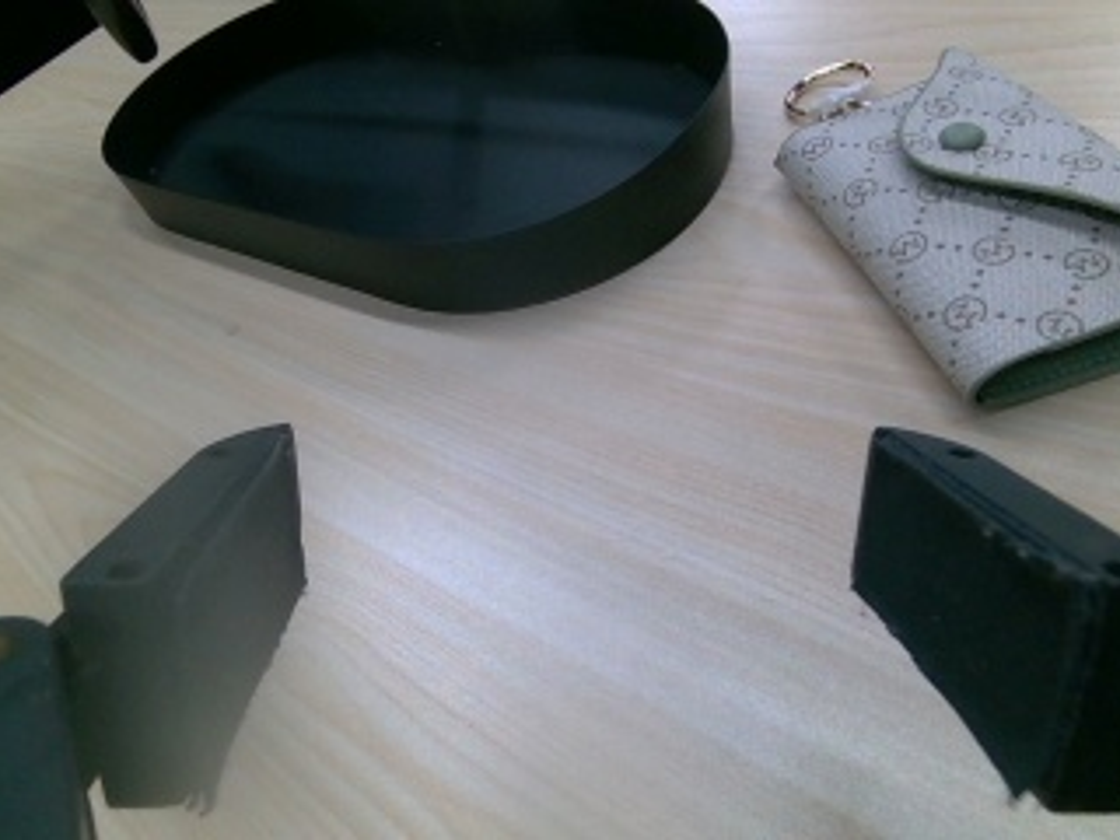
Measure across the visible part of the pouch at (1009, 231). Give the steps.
Physical size ≈ 6.3 cm
Edge pixels: (904, 318), (1112, 148)
Size in the image = √((1112 − 904)² + (318 − 148)²) = 269 px
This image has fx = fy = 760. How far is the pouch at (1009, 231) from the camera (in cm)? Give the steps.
Distance = focal length × physical size / size in the image = 760 × 6.3 / 269 = 17.8 cm
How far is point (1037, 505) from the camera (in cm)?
7.7
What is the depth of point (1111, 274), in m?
0.17
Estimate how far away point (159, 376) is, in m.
0.27
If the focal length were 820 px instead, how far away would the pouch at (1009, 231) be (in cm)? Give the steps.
Distance = focal length × physical size / size in the image = 820 × 6.3 / 269 = 19.2 cm
